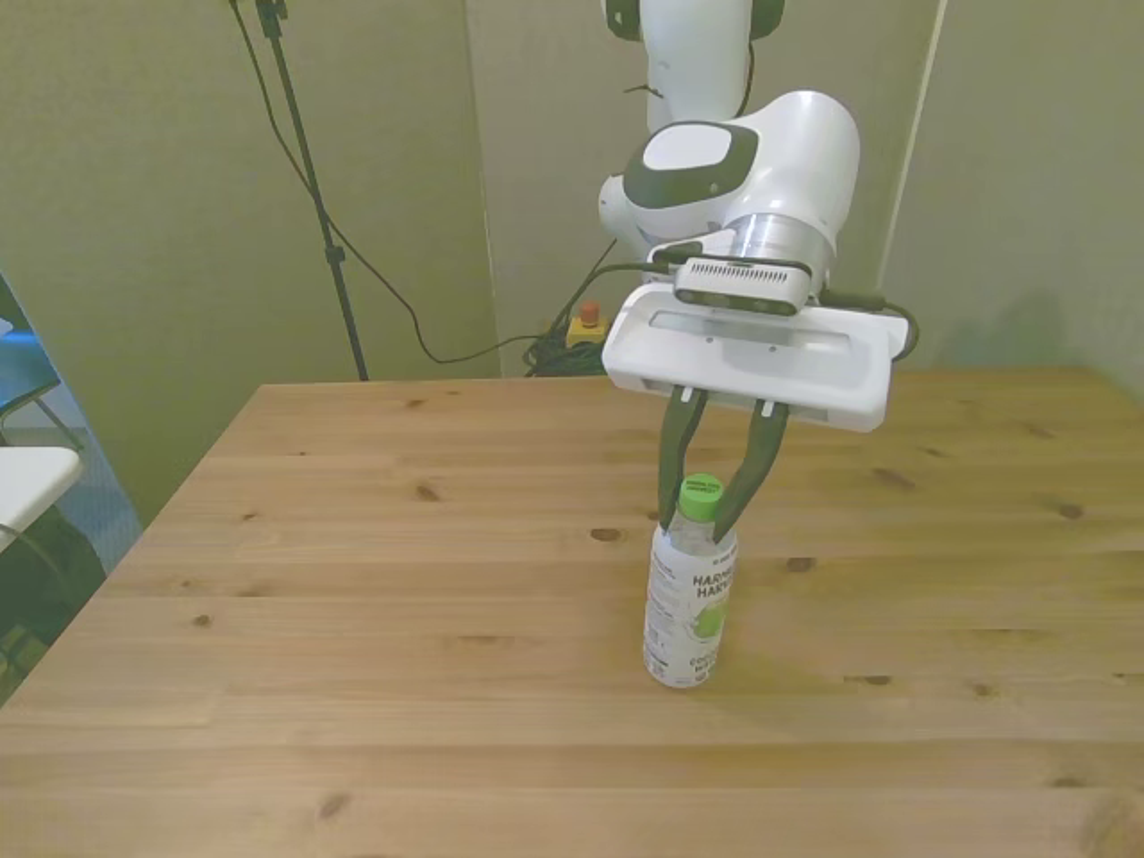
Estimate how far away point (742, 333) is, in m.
0.49
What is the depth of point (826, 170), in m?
0.50
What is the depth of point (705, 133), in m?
0.53
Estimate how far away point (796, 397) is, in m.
0.46
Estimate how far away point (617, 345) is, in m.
0.52
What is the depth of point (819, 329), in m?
0.47
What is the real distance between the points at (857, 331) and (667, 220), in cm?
17.1
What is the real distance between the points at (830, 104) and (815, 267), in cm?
13.6
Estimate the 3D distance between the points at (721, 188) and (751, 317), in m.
0.10
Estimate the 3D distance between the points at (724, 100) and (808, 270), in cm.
27.9
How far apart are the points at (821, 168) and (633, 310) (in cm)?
16.5
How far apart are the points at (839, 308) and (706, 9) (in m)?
0.33
